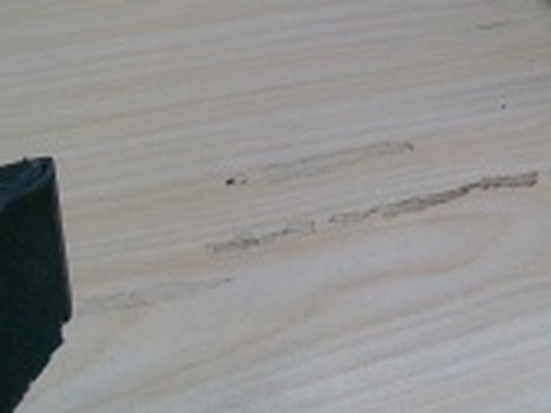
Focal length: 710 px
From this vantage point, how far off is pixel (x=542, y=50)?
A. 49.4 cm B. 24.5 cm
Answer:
B. 24.5 cm
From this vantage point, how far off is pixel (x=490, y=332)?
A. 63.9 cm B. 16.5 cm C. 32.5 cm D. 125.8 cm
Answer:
B. 16.5 cm
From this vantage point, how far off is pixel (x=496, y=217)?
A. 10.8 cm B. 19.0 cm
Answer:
B. 19.0 cm
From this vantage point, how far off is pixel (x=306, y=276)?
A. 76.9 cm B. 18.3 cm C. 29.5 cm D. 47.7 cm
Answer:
B. 18.3 cm
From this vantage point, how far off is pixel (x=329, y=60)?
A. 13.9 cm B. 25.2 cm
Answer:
B. 25.2 cm
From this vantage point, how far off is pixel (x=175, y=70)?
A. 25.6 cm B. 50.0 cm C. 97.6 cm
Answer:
A. 25.6 cm
